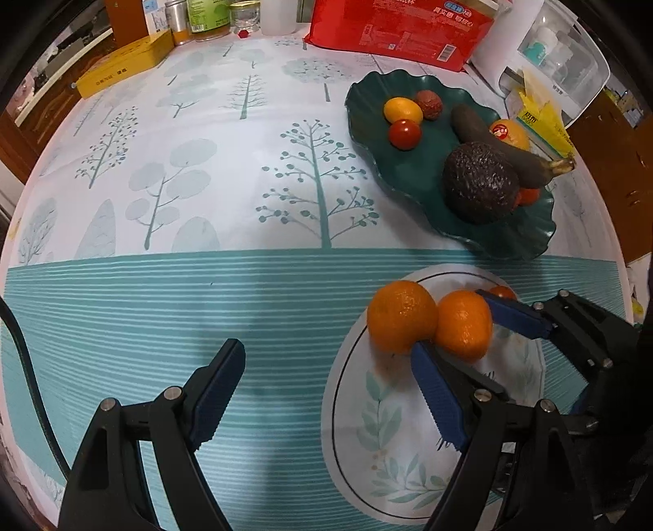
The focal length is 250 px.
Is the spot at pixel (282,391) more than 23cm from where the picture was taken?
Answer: No.
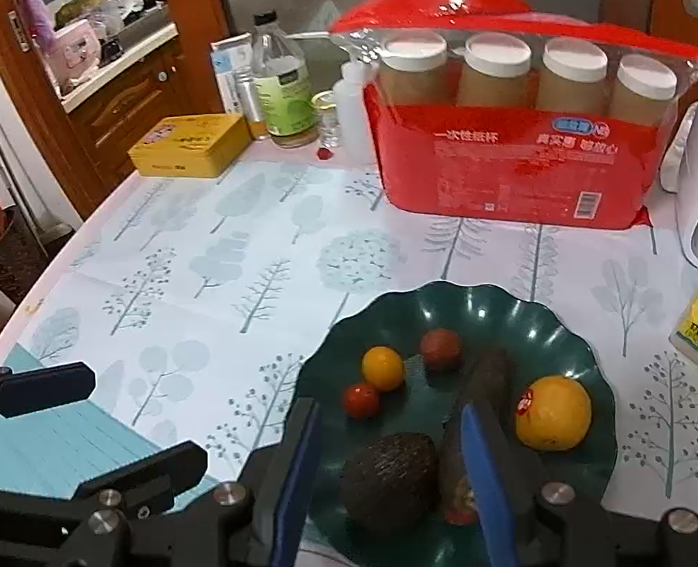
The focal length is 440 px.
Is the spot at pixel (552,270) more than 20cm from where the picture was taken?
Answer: Yes.
